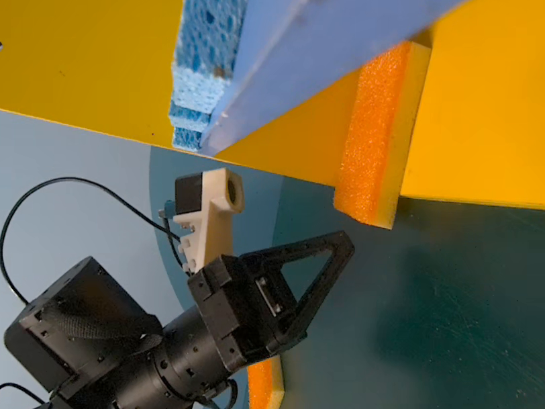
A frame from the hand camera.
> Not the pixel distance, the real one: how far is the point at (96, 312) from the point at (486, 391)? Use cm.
Roughly 23.9 cm.
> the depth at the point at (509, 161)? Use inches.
I'd say 7.8 in.
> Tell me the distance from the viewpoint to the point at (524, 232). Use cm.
I'd estimate 19.2 cm.
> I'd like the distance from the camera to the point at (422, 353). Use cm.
It's 25.7 cm away.
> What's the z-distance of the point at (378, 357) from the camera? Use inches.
It's roughly 12.1 in from the lens.
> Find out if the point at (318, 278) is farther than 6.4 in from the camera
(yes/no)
yes
